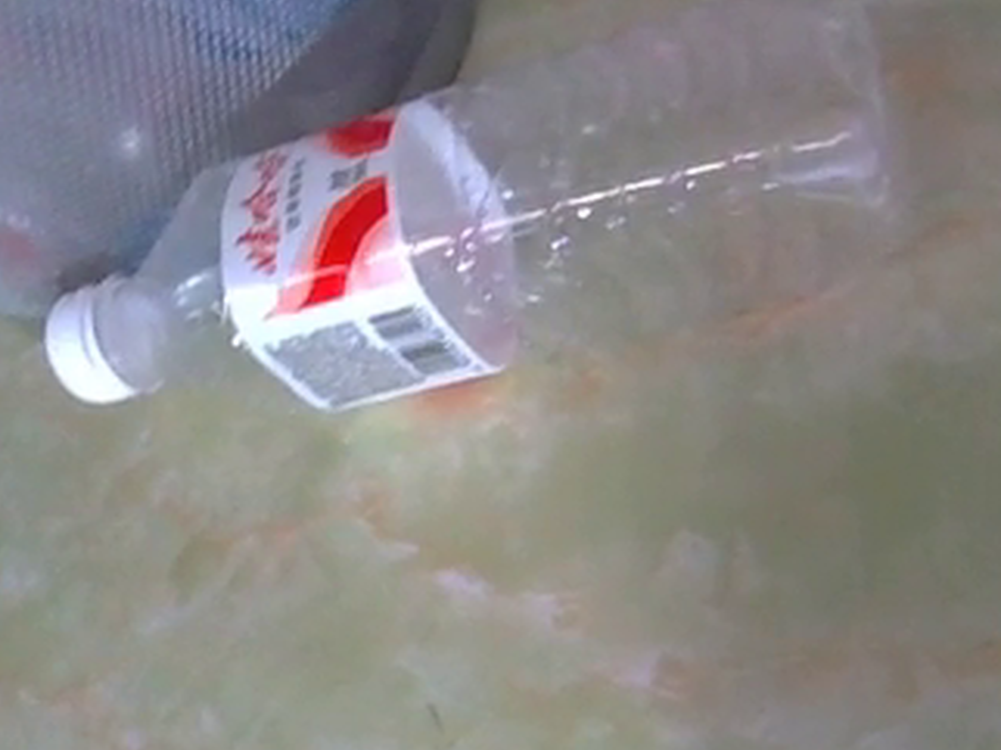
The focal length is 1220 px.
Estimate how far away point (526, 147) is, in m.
0.28
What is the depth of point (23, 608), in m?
0.34
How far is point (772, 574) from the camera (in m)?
0.27
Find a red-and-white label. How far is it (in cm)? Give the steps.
Position in the image: (327, 300)
Endpoints: (283, 149), (385, 399)
Apparent size = √((385 - 283)² + (399 - 149)²) = 270 px
Real size ≈ 6.7 cm
Depth = focal length · real size / apparent size = 1220 · 6.7 / 270 = 30.3 cm
